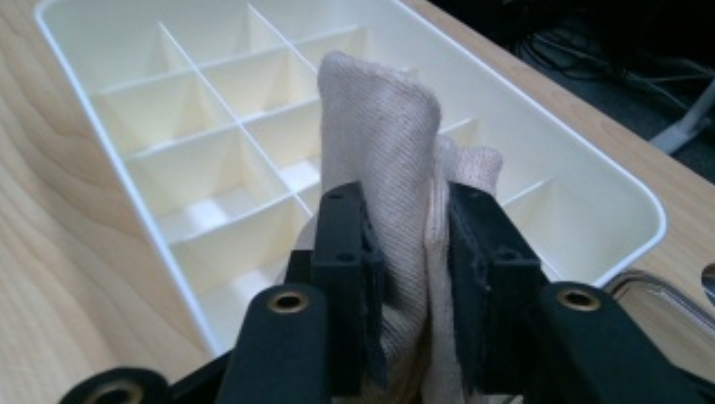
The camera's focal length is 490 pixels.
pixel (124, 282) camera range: 0.244 m.
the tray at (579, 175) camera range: 0.244 m.
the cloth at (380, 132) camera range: 0.094 m.
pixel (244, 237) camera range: 0.229 m.
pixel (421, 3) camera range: 0.489 m.
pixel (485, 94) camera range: 0.276 m.
